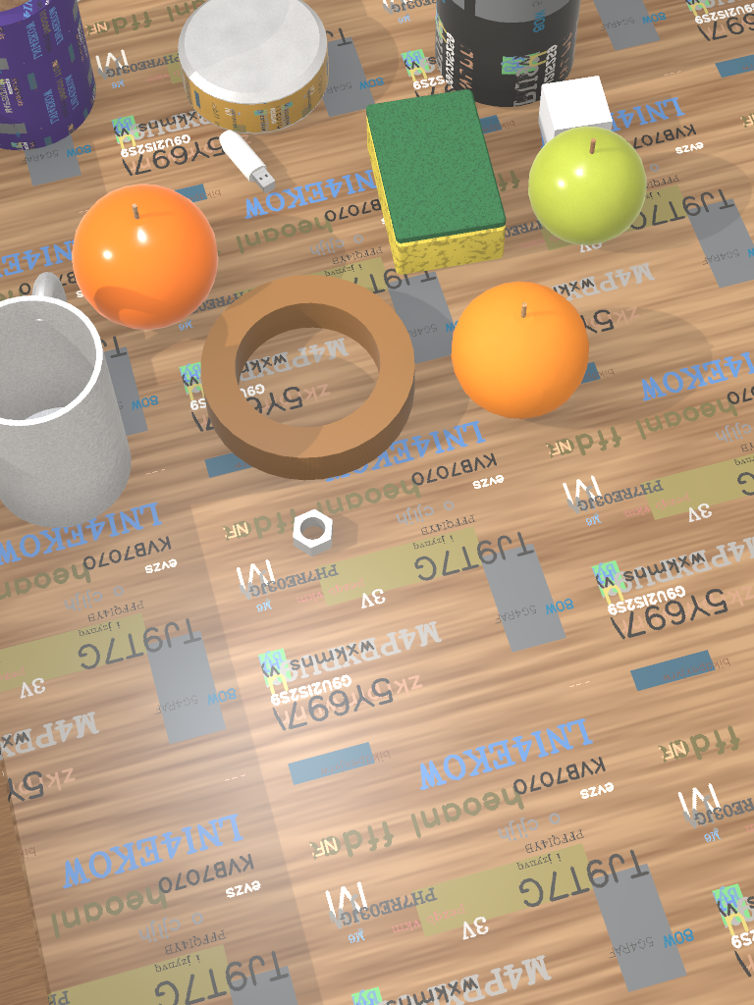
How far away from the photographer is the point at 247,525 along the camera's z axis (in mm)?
974

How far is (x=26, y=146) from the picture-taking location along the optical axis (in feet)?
3.54

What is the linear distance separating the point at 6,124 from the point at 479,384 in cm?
31.5

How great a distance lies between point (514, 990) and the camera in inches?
33.97

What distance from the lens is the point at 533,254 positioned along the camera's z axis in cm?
104.9

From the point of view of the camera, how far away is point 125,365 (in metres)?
1.02

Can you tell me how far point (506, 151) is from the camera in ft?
3.55

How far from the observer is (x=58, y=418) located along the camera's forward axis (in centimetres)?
88.5

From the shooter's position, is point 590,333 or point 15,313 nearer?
point 15,313

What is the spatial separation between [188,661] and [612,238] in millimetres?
326

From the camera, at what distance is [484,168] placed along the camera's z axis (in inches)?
40.62

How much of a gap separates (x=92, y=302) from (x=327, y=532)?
17.6cm

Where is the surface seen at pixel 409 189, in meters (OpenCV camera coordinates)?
(0.018, -0.169, 1.026)

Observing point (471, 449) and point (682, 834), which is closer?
point (682, 834)

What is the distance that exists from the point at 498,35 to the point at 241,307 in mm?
207

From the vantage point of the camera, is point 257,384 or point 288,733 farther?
point 257,384

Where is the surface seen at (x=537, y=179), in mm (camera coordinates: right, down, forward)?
(86, -174, 1019)
